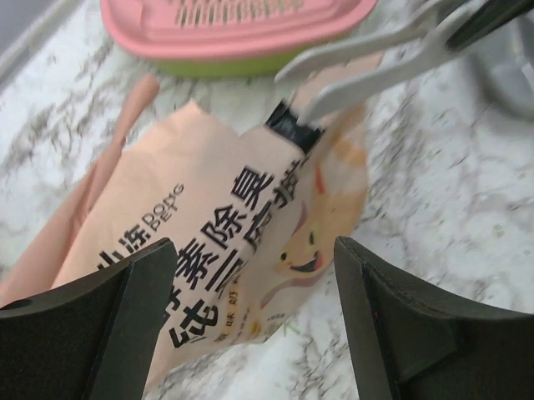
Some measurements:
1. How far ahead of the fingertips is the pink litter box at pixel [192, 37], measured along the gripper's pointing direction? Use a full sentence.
Ignoring sideways offset, the pink litter box is ahead of the fingertips along the gripper's axis by 22.8 cm.
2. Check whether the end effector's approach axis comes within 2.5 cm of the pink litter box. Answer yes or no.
no
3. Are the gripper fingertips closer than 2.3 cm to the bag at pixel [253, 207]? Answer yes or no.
no
